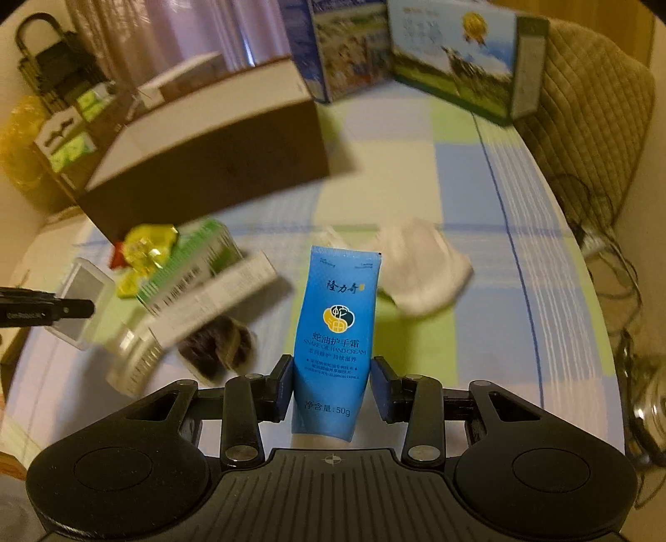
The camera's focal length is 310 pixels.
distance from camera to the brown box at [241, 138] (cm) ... 31
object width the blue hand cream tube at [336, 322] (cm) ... 4
